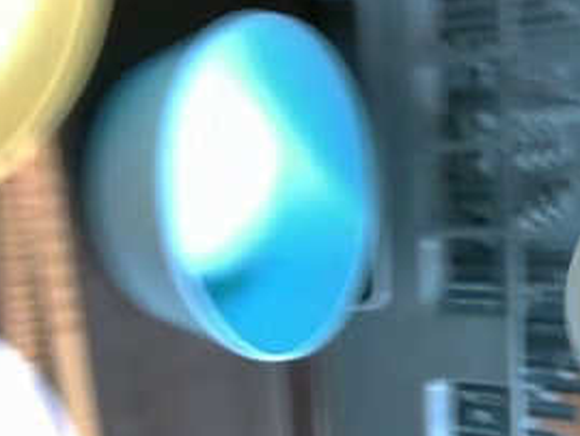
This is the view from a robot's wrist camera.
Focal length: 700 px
Looking through the camera, the point at 328,268 is about 28.7 cm away.
Looking through the camera, the point at 186,303 is about 21.7 cm away.
Looking through the camera, the point at 266,275 is about 29.3 cm away.
Looking through the camera, the point at 233,393 is about 29.6 cm away.
Looking through the camera, the point at 255,197 is about 30.1 cm away.
Looking through the camera, the point at 393,434 is about 34.3 cm away.
